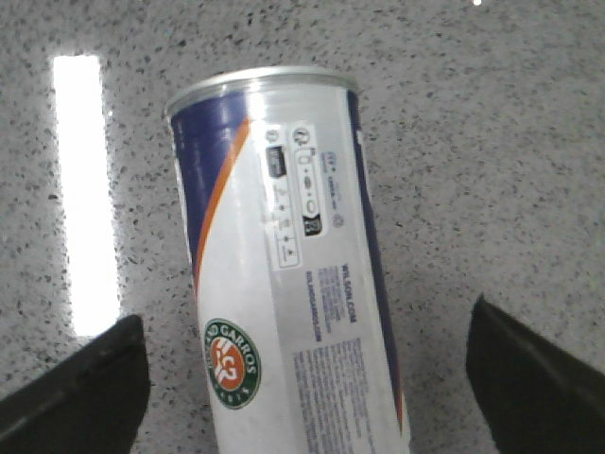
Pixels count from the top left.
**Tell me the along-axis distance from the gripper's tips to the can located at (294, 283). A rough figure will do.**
3 centimeters along the approach axis.

